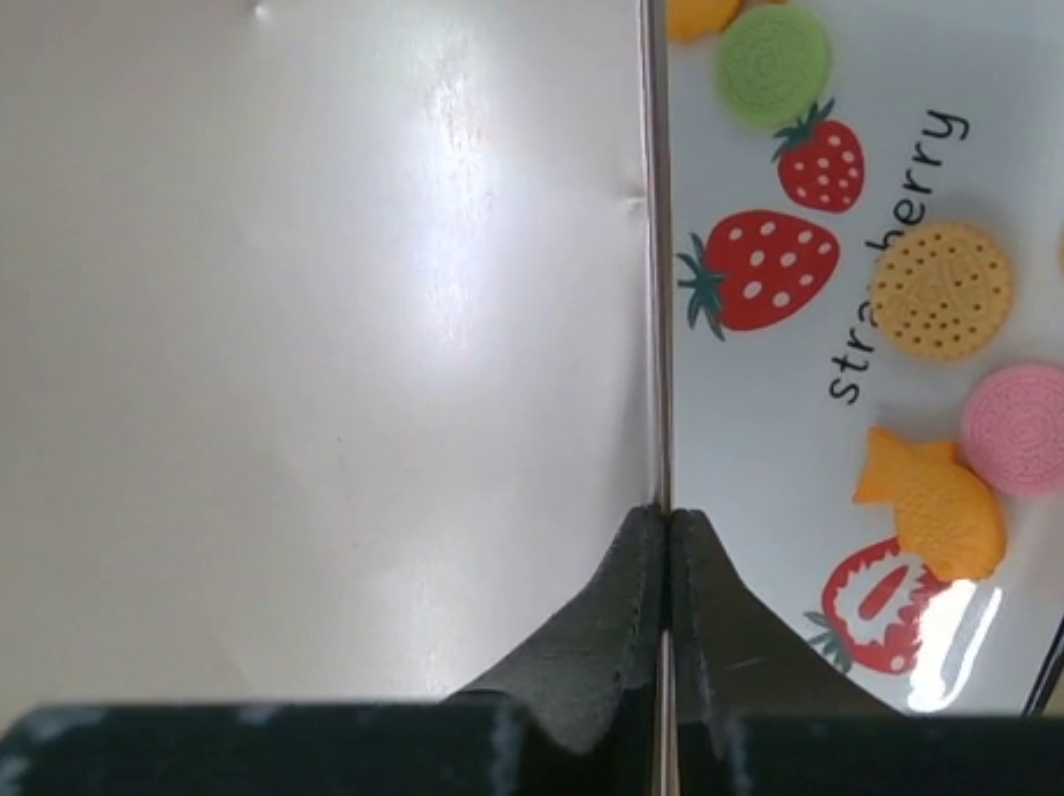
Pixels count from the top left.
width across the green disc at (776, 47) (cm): 4
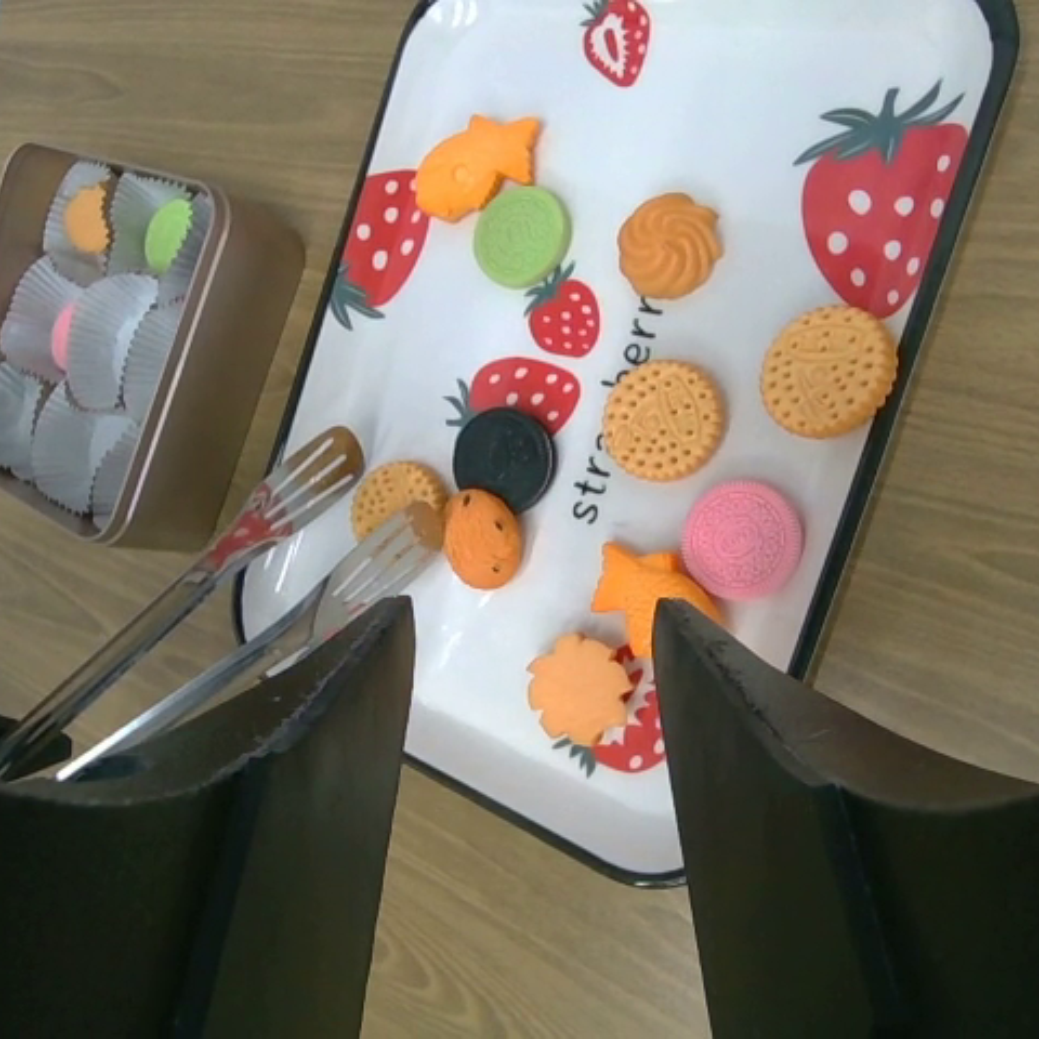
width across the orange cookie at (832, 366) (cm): 5
